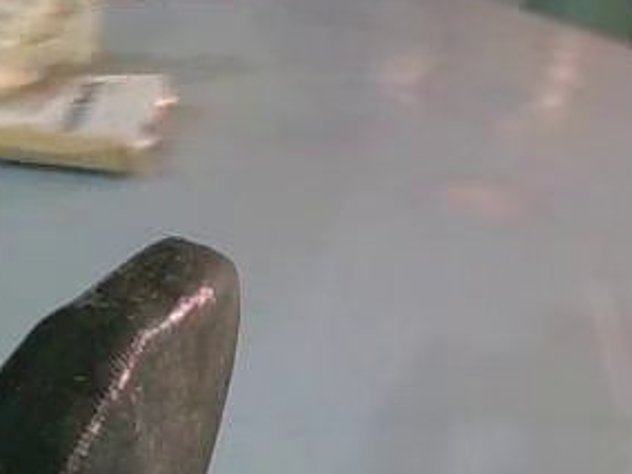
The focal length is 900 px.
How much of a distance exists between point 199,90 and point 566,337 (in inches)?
11.22

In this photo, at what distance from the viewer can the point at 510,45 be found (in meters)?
0.77

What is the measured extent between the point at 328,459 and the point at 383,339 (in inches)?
2.74

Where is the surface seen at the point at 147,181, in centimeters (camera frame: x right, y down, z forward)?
(-7.5, -2.5, 42.4)

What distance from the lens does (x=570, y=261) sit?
39.9cm

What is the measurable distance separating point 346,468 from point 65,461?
0.681ft

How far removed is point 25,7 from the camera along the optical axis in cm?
47.8

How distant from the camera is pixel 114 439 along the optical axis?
0.235 ft

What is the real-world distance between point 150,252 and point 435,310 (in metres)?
0.26

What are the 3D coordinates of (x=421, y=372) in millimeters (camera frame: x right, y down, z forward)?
(37, 47, 313)

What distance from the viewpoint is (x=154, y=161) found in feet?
1.46

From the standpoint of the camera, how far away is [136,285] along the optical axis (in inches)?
3.46

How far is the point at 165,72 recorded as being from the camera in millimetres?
562

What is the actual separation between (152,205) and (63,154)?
1.86 inches

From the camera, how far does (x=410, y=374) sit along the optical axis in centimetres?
31.2

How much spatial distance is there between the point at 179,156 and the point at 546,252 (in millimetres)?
183

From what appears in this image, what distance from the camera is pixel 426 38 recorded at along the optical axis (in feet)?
2.48

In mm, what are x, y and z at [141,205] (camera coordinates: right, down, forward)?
(-74, -14, 404)
